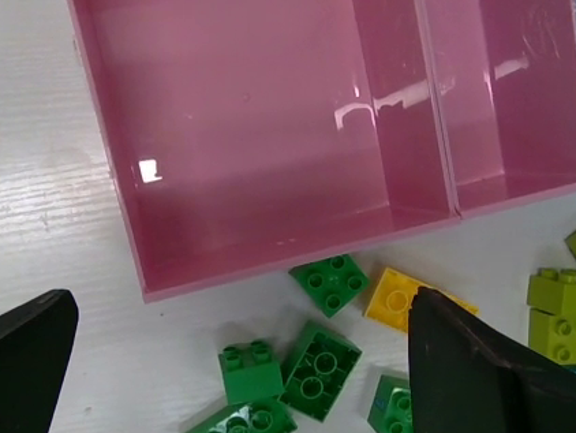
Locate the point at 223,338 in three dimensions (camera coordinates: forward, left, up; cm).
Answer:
(31.0, 3.8, -7.1)

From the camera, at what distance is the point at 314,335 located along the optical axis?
30.2cm

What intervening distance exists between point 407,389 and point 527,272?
4.22 inches

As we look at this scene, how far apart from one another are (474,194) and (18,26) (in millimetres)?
259

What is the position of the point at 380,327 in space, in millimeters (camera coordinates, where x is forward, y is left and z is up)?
(329, -56, -68)

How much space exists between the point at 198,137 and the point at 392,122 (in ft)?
0.345

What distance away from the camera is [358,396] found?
0.330 m

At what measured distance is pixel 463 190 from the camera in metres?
0.318

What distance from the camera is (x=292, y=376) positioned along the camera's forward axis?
0.303m

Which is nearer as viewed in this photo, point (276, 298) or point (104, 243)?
point (104, 243)

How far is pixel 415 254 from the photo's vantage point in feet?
1.086

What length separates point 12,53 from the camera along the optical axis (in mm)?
276

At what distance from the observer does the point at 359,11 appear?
30.3 cm

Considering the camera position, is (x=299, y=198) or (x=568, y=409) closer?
(x=568, y=409)

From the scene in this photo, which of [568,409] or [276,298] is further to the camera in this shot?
[276,298]

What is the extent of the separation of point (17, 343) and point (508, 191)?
0.803ft

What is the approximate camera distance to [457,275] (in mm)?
338

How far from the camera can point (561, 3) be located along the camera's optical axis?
267 mm

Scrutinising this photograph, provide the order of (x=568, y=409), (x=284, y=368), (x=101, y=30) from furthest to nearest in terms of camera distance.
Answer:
(x=284, y=368) > (x=101, y=30) > (x=568, y=409)

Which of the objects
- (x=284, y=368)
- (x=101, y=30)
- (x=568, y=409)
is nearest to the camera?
(x=568, y=409)

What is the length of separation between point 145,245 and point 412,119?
14.7cm

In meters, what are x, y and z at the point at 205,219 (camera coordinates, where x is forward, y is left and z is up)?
(0.301, 0.047, -0.002)

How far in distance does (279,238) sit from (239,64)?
9.8 cm
